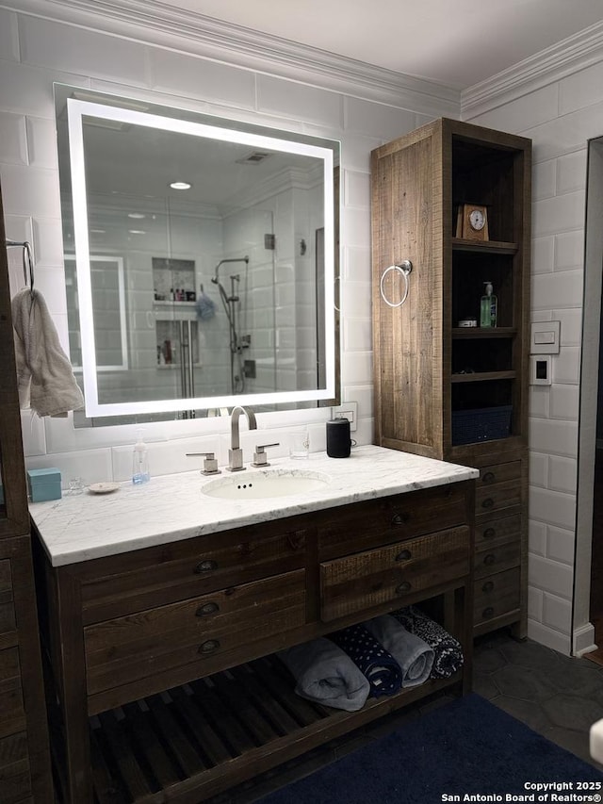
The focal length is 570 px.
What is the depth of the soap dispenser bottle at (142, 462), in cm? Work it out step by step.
Endpoints: (140, 432), (140, 485)
True size ≈ 18.1 cm
Apparent size = 485 − 432 = 53 px
Distance = focal length × true size ÷ apparent size = 570 × 18.1 ÷ 53 = 194.7 cm
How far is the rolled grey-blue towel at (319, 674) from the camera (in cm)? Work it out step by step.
Endpoints: (299, 644), (355, 711)
True size ≈ 29.9 cm
Apparent size = √((355 − 299)² + (711 − 644)²) = 87 px
Distance = focal length × true size ÷ apparent size = 570 × 29.9 ÷ 87 = 195.9 cm
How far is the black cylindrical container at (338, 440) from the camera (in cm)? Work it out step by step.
Endpoints: (338, 417), (338, 458)
True size ≈ 16.7 cm
Apparent size = 458 − 417 = 41 px
Distance = focal length × true size ÷ apparent size = 570 × 16.7 ÷ 41 = 232.2 cm
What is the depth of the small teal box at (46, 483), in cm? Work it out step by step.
Endpoints: (27, 485), (61, 485)
True size ≈ 10.5 cm
Apparent size = 61 − 27 = 34 px
Distance = focal length × true size ÷ apparent size = 570 × 10.5 ÷ 34 = 176.0 cm
